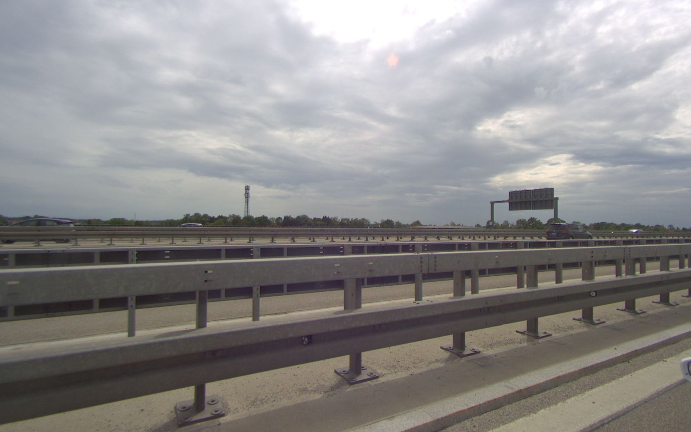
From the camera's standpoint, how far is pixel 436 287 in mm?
8090

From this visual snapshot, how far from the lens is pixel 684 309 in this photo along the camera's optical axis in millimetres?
5631

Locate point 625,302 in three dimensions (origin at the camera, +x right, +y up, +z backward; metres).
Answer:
(4.64, -1.38, -5.88)

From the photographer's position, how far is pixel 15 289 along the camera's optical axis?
23.4ft

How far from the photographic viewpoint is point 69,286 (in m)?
7.51

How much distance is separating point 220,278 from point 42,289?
3387mm

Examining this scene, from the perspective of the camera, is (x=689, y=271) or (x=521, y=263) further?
(x=689, y=271)

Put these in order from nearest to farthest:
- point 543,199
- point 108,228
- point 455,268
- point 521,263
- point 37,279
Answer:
1. point 455,268
2. point 521,263
3. point 37,279
4. point 108,228
5. point 543,199

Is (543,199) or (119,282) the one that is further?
(543,199)

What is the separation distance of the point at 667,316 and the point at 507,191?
8021 cm

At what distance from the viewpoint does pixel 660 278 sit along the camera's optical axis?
18.8 ft

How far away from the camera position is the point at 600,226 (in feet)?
132

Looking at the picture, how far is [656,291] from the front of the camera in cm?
660

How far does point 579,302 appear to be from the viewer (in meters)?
4.42

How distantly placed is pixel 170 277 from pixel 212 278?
3.62 feet

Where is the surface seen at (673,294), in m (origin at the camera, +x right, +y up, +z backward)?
(6.31, -1.45, -6.82)

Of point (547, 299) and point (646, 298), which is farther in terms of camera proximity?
point (646, 298)

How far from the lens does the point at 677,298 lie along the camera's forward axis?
658 centimetres

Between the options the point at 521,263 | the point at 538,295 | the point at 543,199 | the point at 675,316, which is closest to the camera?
the point at 538,295

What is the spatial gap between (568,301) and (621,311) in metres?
2.06

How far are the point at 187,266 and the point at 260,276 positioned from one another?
6817 millimetres

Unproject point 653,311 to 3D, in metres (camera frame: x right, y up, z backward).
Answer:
(4.82, -1.44, -5.55)

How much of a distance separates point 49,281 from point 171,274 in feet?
7.96
